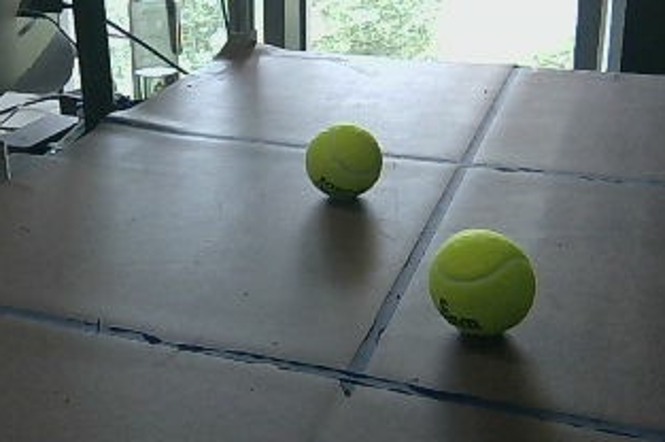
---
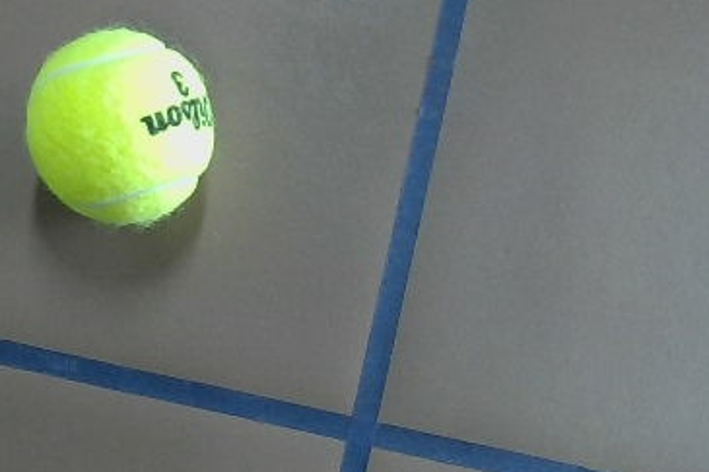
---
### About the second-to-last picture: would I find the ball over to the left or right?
Right.

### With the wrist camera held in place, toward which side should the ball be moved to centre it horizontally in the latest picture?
Right.

